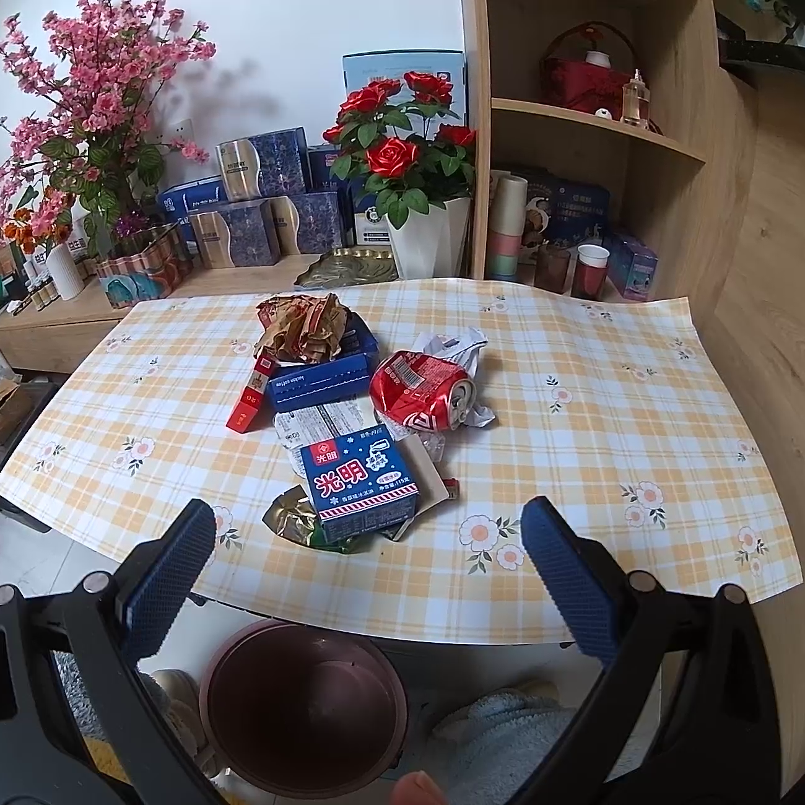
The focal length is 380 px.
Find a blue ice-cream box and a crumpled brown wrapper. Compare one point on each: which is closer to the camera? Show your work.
Blue ice-cream box: pixel (360, 490), depth ≈ 30.7 cm
Crumpled brown wrapper: pixel (301, 326), depth ≈ 42.3 cm
Compare the depths: 30.7 < 42.3
Closer to the camera: blue ice-cream box
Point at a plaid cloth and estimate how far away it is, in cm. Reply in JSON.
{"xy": [586, 397], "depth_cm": 45.0}
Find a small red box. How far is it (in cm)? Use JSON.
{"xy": [249, 400], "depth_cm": 42.2}
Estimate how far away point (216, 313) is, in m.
0.676
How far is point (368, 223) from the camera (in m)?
0.875
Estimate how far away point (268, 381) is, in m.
0.422
